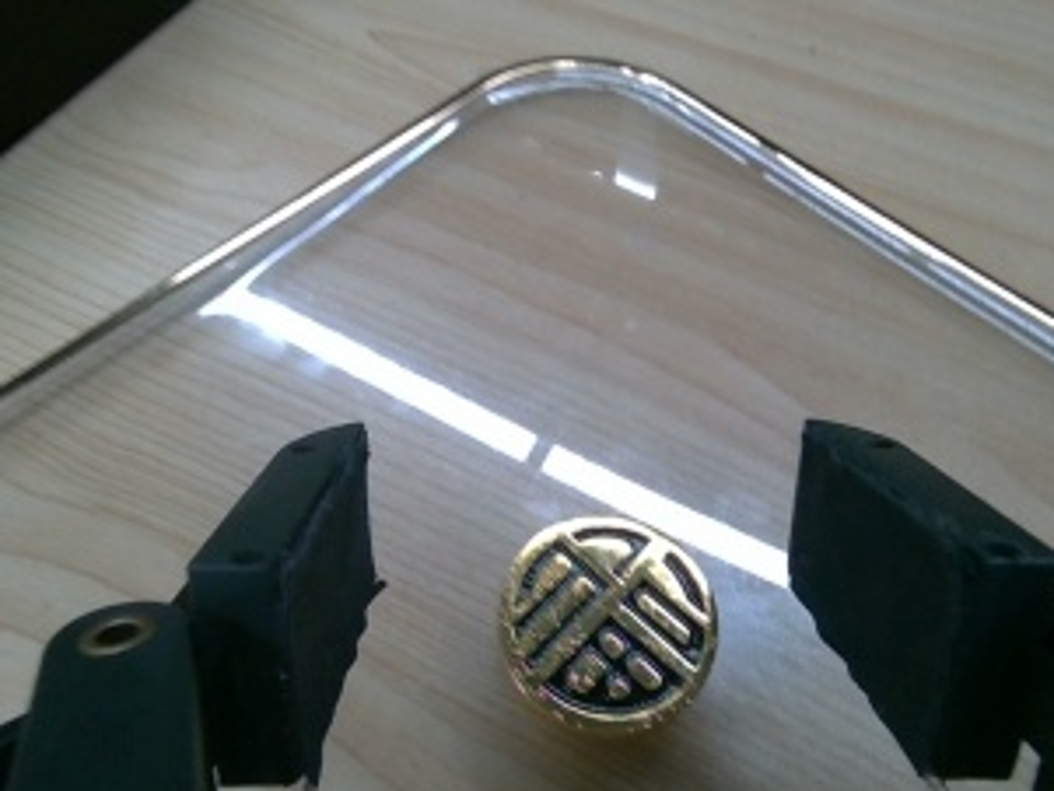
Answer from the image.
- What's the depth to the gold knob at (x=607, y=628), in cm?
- It's 11.4 cm away.
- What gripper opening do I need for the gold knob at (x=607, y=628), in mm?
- Somewhere near 32 mm.
